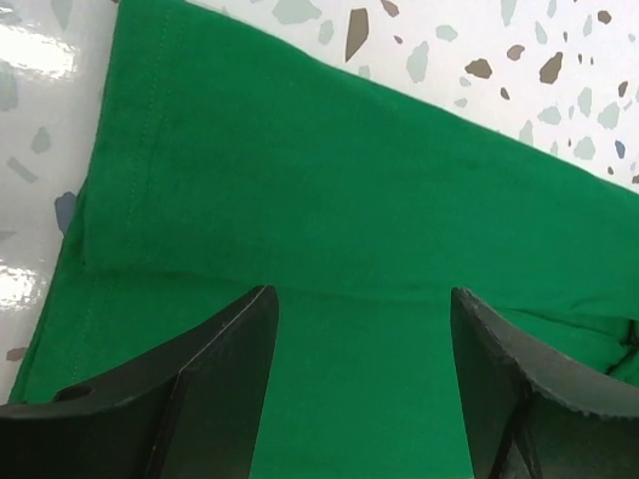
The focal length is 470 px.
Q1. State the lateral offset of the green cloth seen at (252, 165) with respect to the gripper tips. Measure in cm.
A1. 5.2 cm to the left

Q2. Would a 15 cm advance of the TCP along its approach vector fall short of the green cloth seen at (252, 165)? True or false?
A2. False

